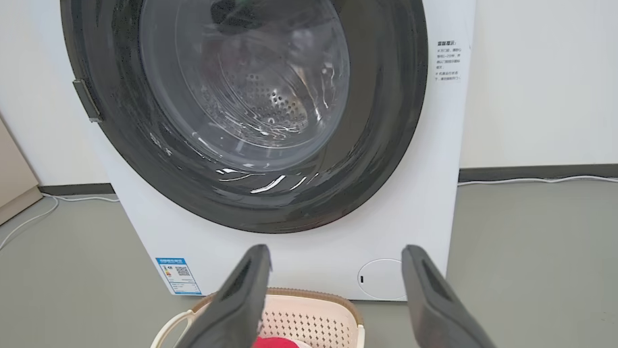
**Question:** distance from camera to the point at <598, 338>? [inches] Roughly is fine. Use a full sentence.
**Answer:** From the viewpoint of this photo, the point at <598, 338> is 21 inches away.

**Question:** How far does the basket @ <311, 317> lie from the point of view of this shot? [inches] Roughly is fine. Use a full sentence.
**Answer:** Looking through the camera, the basket @ <311, 317> is about 22 inches away.

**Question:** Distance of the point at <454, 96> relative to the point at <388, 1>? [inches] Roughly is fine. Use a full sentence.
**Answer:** In the real scene, the point at <388, 1> and the point at <454, 96> are separated by 6 inches, point to point.

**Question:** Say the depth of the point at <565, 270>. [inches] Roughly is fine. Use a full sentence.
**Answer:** The point at <565, 270> lies at roughly 28 inches from the camera.

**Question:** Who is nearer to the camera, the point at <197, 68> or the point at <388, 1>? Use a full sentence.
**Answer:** Weighing the point at <197, 68> against the point at <388, 1> for camera distance, the nearer is the point at <388, 1>.

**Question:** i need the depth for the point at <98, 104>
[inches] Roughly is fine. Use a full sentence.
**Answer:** From the viewpoint of this photo, the point at <98, 104> is 21 inches away.

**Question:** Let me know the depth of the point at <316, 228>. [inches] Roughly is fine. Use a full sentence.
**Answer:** The distance from the camera to the point at <316, 228> is 24 inches.

